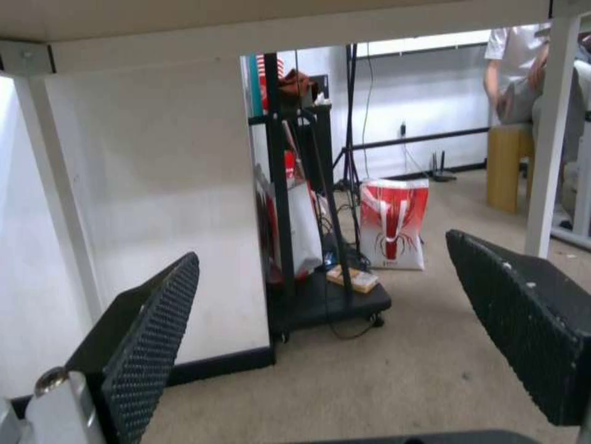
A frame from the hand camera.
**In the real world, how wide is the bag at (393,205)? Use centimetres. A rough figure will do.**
Best guess: 26cm.

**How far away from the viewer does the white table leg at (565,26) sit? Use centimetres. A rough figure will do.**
Around 73cm.

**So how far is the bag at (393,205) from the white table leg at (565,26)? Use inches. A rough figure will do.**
Roughly 28in in a straight line.

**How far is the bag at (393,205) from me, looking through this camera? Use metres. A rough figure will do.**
1.33m or so.

